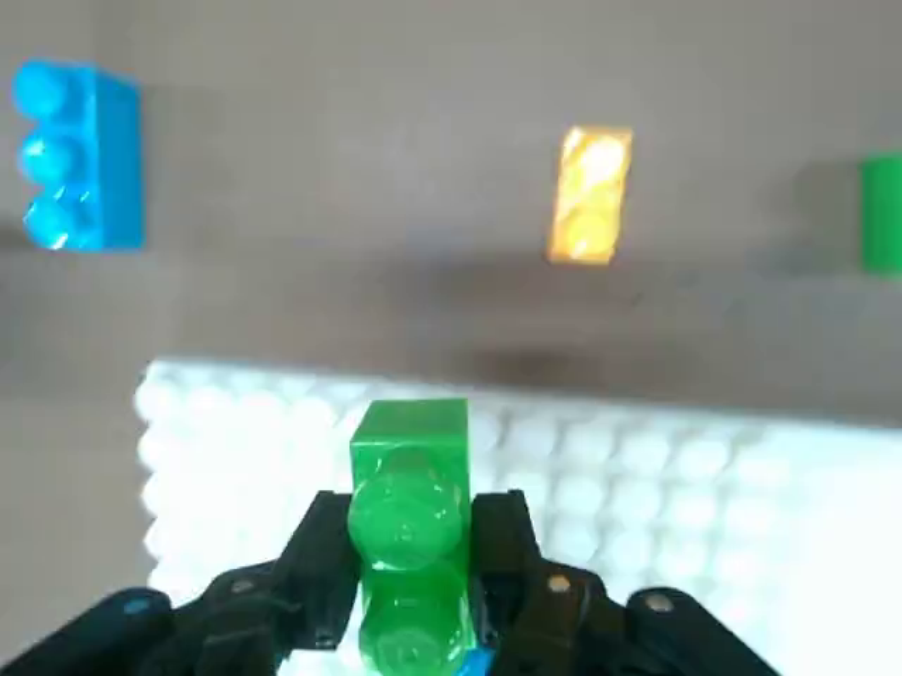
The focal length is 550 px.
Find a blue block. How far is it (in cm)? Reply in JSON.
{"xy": [78, 154], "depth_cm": 28.6}
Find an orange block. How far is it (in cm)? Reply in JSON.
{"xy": [592, 193], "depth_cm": 26.0}
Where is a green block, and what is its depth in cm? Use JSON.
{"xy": [412, 530], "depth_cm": 11.4}
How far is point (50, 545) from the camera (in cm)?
39.7
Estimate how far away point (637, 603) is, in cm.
9.4
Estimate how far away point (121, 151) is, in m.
0.312
